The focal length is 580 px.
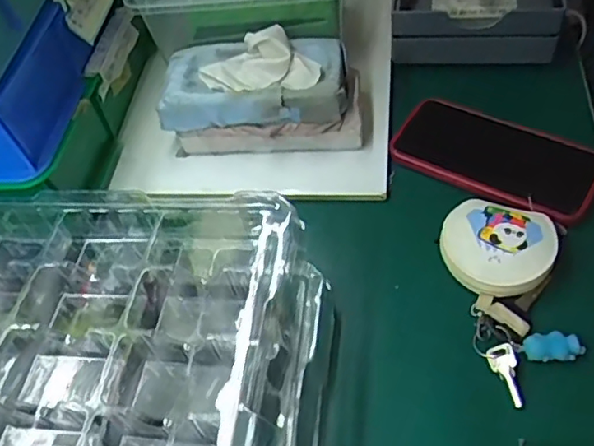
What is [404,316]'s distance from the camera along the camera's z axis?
1.418 feet

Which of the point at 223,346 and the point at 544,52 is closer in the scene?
the point at 223,346

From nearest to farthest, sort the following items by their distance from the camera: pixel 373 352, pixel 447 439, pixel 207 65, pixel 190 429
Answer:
pixel 190 429, pixel 447 439, pixel 373 352, pixel 207 65

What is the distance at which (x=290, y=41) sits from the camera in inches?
20.33

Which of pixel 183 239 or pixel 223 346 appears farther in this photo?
pixel 183 239

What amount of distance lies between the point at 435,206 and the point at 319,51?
169 millimetres

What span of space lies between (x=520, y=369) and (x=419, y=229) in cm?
13.4

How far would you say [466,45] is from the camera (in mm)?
549

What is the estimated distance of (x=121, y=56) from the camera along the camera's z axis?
567mm

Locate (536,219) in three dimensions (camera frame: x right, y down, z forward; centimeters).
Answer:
(17.9, -0.3, 43.4)

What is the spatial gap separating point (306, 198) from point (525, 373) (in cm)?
21.5

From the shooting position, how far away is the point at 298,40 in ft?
1.686

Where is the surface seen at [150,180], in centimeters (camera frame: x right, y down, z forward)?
(-14.0, -4.1, 56.0)

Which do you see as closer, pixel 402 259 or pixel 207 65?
pixel 402 259

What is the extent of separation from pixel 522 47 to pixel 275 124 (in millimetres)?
243

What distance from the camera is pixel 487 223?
43.2 cm

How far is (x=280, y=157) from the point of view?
53.7cm

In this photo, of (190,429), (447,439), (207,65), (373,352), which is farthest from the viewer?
(207,65)

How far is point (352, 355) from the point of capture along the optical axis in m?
0.417

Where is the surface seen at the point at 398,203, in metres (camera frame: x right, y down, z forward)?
(0.085, -0.016, 0.489)

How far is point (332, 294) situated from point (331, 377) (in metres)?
0.063

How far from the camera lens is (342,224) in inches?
18.97

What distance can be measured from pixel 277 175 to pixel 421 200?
140 mm
